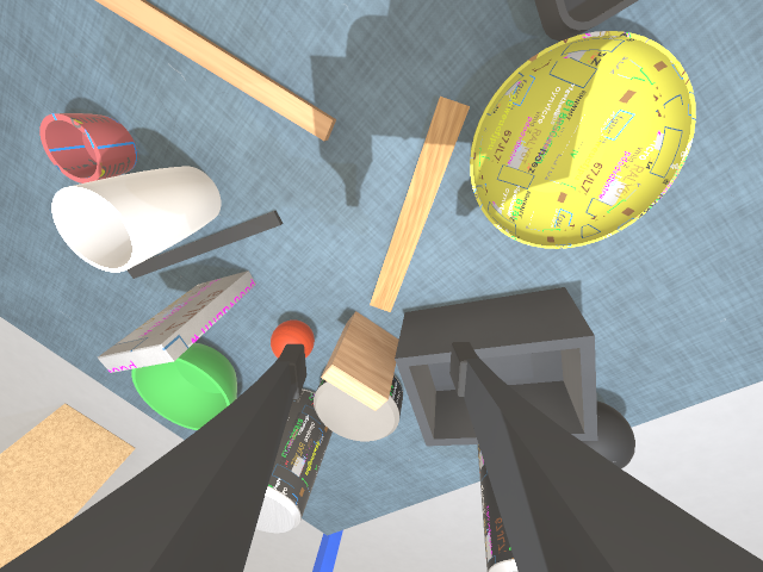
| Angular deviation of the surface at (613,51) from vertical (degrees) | 32 |
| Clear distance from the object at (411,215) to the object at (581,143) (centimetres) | 1.5 |
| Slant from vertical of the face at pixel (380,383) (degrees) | 0 |
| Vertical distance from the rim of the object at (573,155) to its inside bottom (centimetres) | 3.1 |
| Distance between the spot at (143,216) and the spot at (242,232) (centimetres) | 8.3 |
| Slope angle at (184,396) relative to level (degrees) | 62 |
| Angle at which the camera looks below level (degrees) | 59 |
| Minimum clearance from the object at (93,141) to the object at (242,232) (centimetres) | 6.9 |
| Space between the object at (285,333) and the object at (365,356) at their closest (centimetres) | 2.9 |
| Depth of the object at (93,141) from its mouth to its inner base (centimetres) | 2.6 |
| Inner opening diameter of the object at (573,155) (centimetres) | 10.5 |
